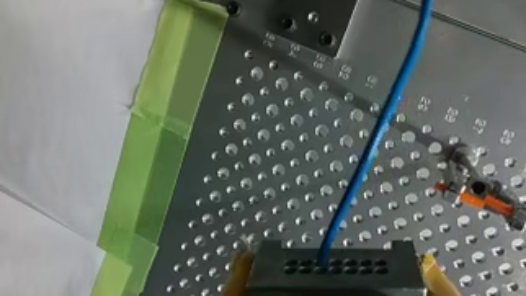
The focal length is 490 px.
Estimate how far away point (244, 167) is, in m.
0.376
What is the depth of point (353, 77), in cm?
34.7
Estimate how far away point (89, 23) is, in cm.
37.9
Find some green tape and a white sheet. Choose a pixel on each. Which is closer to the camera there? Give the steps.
Green tape: pixel (193, 20), depth ≈ 36.1 cm
White sheet: pixel (40, 260), depth ≈ 43.5 cm
Compare the depths: 36.1 < 43.5
Closer: green tape
